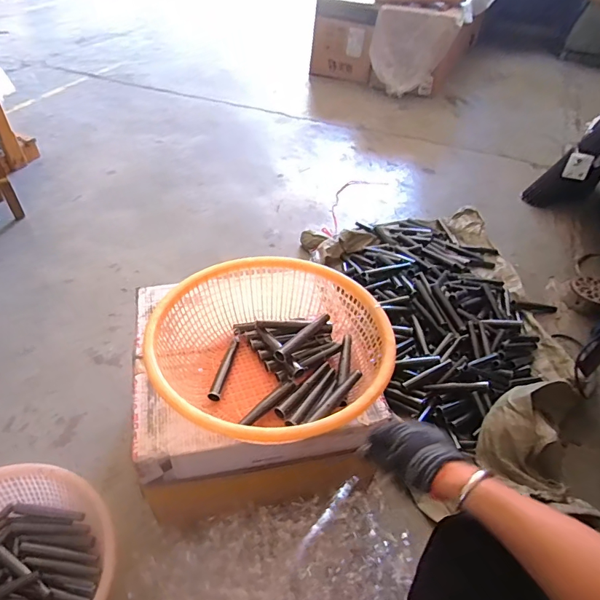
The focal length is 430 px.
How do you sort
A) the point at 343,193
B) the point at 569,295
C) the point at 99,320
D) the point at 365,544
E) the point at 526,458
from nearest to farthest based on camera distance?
the point at 365,544 → the point at 526,458 → the point at 99,320 → the point at 569,295 → the point at 343,193

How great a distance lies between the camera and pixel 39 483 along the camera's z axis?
0.804 metres

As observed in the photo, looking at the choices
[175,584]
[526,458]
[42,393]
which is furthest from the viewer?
[42,393]

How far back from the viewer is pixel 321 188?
1.931 m

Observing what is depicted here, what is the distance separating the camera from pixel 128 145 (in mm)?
2100

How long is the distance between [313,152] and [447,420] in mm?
1540

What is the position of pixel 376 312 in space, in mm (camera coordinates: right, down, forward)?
(133, 26, 771)

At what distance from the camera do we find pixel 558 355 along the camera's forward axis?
1.228 metres

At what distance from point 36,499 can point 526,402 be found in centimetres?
105.6

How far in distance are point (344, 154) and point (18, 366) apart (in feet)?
5.474

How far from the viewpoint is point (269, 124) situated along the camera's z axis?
94.69 inches

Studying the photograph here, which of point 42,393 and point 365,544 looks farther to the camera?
point 42,393

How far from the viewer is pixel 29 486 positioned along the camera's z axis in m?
0.800

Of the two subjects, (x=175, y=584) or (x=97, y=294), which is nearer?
(x=175, y=584)

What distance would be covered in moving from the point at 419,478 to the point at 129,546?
640mm

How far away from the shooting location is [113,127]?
2274mm

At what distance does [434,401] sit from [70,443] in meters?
0.887

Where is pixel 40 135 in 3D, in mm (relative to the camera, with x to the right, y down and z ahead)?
(-1301, -812, 2164)

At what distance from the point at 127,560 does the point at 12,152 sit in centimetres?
178.2

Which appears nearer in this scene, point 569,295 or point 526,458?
point 526,458

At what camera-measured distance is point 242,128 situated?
2.313 metres

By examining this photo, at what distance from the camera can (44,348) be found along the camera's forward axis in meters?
1.185

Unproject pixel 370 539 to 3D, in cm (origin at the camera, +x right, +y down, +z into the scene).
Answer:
(14.3, 48.5, 82.5)
